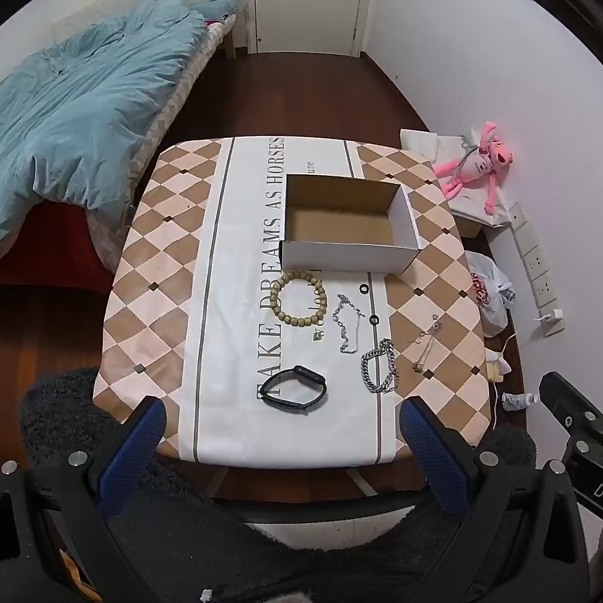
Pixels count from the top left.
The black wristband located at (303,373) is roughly 7.2 centimeters across.
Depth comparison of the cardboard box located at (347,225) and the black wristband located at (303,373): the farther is the cardboard box.
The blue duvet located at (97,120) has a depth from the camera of 35.0 centimeters.
